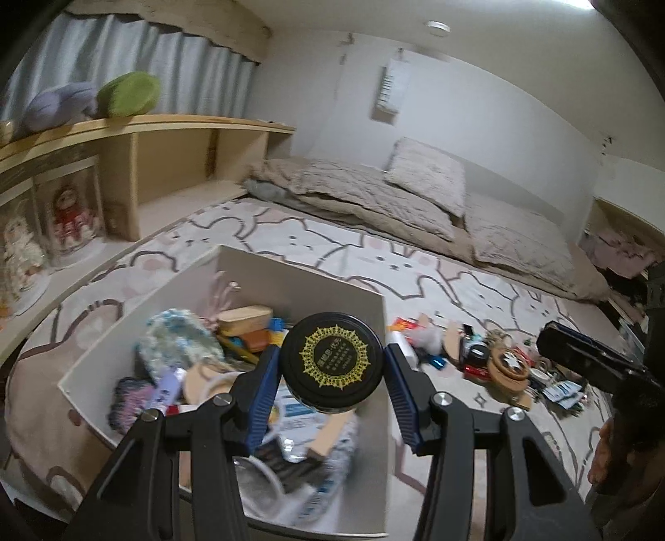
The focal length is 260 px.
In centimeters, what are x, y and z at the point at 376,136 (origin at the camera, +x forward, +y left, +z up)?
(114.9, -24.2, 77.2)

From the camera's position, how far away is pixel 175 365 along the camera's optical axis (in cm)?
23.3

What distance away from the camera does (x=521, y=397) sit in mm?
353

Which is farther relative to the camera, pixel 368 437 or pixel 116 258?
pixel 116 258

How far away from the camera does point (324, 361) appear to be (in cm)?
10.9

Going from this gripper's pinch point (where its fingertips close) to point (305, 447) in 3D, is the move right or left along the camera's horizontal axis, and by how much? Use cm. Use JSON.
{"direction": "left", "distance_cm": 2.2}

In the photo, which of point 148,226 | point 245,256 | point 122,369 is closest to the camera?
point 122,369

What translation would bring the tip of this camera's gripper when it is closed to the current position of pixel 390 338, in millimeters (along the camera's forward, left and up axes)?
(286, -103, -55)

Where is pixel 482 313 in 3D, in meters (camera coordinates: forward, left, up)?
(0.609, -0.418, -0.076)

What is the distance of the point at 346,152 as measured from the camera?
1222 mm

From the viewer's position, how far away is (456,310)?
1.952 feet

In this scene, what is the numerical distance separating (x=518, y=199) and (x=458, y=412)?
158.3 centimetres

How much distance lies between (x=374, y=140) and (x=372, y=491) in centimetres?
137.7

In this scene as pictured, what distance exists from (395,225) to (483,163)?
2.466 ft

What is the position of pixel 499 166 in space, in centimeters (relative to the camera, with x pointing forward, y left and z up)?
(106.8, -93.3, 65.8)

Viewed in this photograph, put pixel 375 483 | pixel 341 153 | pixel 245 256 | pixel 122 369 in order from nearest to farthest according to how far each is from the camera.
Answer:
pixel 375 483, pixel 122 369, pixel 245 256, pixel 341 153

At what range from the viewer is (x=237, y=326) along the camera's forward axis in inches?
13.50

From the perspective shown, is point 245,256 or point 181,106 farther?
point 181,106

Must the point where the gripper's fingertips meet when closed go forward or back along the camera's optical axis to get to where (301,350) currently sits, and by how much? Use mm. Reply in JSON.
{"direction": "back", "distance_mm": 19}

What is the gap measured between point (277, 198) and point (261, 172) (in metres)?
0.14

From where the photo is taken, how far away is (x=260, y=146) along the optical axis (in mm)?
946

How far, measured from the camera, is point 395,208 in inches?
36.38

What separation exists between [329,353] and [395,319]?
1.443ft

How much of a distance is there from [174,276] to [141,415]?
239mm

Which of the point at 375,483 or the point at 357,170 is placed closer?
the point at 375,483

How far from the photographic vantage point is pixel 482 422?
0.217 feet

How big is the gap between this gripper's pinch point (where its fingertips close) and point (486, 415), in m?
0.08
